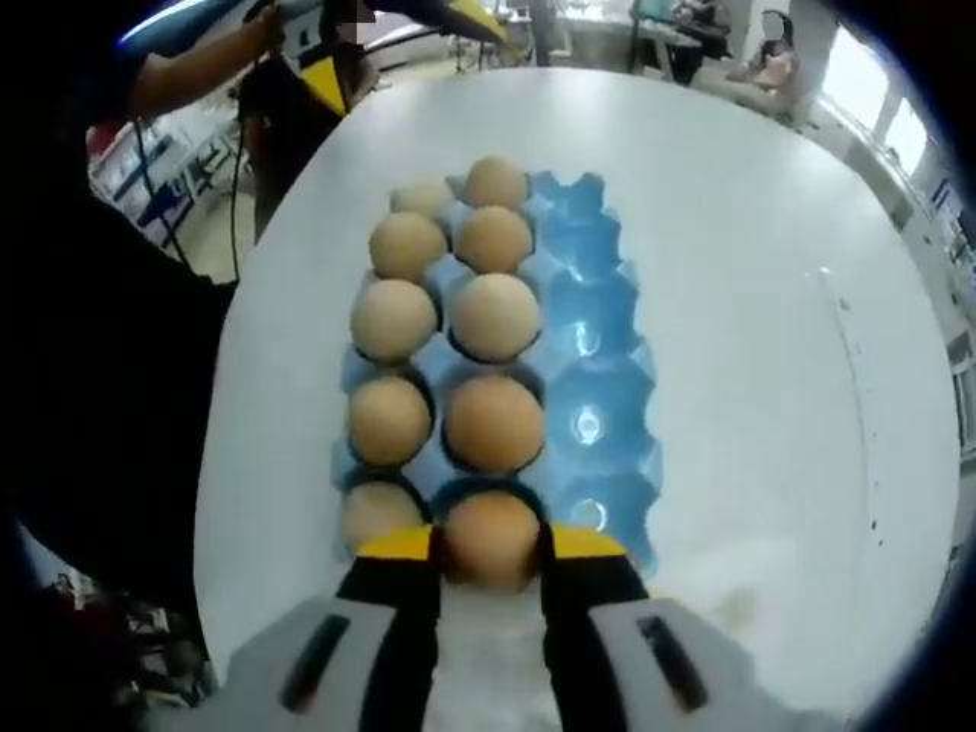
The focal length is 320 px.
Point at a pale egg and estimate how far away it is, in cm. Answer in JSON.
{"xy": [388, 407], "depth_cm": 11.9}
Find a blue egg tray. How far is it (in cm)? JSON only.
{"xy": [587, 366], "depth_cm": 13.9}
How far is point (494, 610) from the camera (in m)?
0.104
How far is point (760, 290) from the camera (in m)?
0.167
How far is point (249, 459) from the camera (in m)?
0.169
